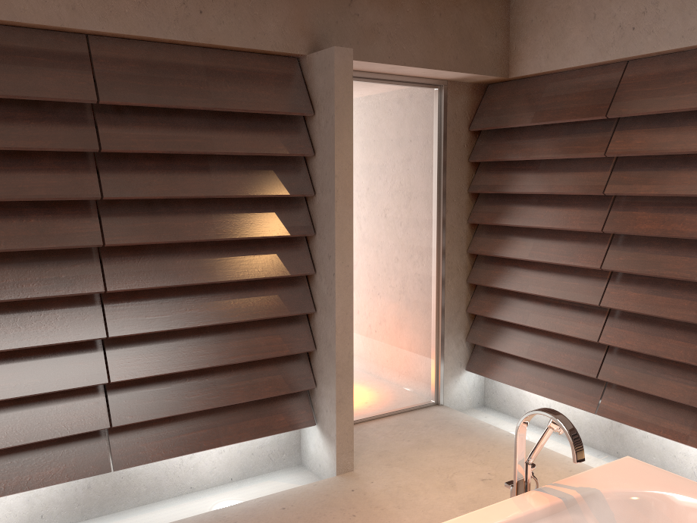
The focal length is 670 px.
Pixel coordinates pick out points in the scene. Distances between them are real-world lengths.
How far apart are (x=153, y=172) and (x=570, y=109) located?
2.15 metres

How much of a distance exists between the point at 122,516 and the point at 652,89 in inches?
123

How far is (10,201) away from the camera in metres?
2.59

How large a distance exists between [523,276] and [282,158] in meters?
1.61

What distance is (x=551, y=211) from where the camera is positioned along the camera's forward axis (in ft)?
12.1

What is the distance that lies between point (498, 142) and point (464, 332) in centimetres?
121

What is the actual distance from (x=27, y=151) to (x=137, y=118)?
45 centimetres

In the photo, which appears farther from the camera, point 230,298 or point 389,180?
point 389,180

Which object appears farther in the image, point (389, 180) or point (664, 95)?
point (389, 180)

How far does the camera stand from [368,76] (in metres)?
3.70

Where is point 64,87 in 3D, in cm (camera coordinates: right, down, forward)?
(-110, -67, 259)

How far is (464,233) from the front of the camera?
420 cm

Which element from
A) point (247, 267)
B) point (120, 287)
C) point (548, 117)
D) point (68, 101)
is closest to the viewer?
point (68, 101)

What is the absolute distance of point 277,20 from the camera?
3099mm

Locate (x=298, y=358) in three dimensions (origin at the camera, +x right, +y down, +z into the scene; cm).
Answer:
(-25, 48, 334)

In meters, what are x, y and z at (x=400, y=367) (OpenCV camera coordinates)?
(0.31, 0.64, 4.06)

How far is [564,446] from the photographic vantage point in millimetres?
3760

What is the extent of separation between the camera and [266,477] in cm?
337

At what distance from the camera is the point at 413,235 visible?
13.2ft

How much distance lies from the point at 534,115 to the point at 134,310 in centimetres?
236

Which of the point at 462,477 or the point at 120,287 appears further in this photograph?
the point at 462,477

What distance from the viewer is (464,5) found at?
12.1 feet

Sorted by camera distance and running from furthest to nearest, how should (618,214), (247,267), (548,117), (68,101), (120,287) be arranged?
(548,117) → (618,214) → (247,267) → (120,287) → (68,101)
